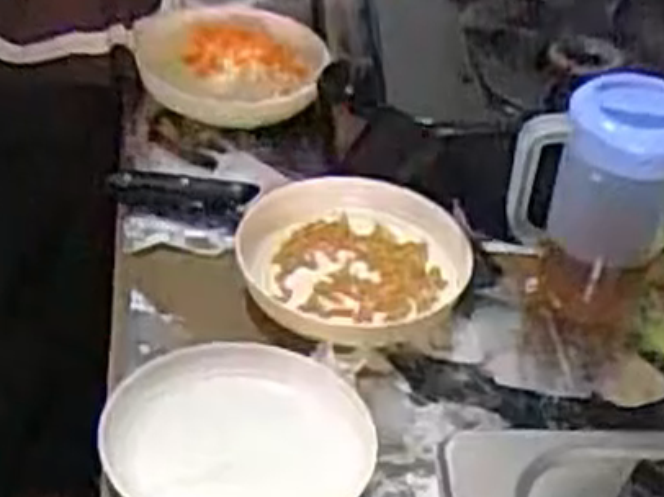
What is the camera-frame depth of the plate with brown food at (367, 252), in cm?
99.3
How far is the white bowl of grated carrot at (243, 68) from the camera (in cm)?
117.5
